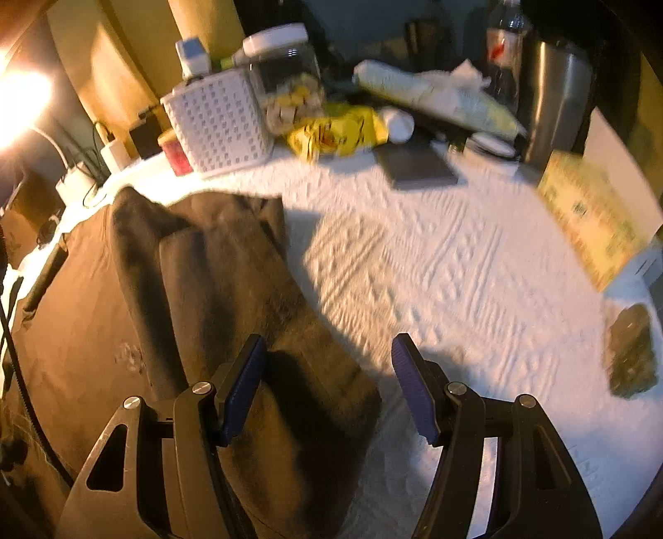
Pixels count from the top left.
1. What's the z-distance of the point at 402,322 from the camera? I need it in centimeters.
13.3 centimeters
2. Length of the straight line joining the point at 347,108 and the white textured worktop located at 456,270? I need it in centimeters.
19.4 centimeters
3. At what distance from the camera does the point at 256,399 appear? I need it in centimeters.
10.9 centimeters
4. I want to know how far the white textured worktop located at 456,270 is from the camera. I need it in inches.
5.8 inches
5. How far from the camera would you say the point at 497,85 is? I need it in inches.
8.1 inches
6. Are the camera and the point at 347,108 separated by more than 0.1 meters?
yes
